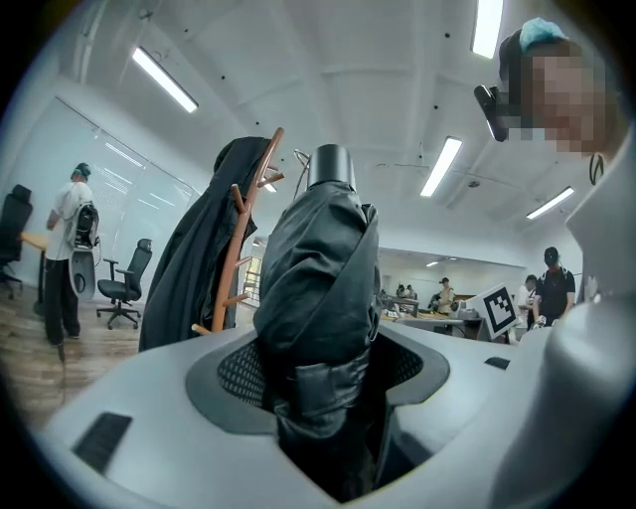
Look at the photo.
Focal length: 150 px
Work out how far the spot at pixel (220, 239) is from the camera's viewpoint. 40.9 cm
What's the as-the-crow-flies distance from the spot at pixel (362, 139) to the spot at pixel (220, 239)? 316.9 cm
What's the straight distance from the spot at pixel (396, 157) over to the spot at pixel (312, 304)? 359.9 cm
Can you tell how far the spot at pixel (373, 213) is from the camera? 9.7 cm
